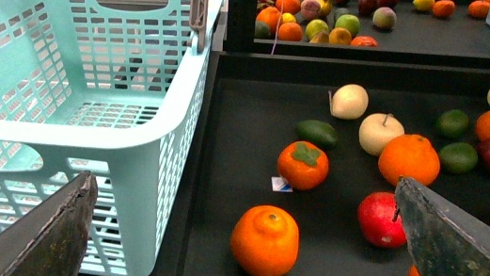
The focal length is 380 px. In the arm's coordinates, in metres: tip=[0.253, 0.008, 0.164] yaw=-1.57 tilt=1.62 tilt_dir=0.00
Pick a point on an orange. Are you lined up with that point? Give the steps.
Orange: at (266, 240)
Spot straight below the gripper: below the picture
Error right in the picture: about 0.071 m
Error up in the picture: about 0.266 m
Picture right, in the arm's axes = (cos(yaw), sin(yaw)) = (cos(-1.57), sin(-1.57)) = (0.001, -1.000)
Picture up, in the arm's axes = (-sin(yaw), cos(yaw)) = (1.000, 0.001)
Move = error right * picture right + error up * picture up = 0.071 * (0.001, -1.000) + 0.266 * (1.000, 0.001) = (0.266, -0.071) m
New position = tip + move = (0.253, 0.008) + (0.266, -0.071) = (0.519, -0.063) m
Length of the move = sqrt(0.266^2 + (-0.071)^2) = 0.275 m
Lined up (within 0.02 m)? 0.275 >= 0.02, so no
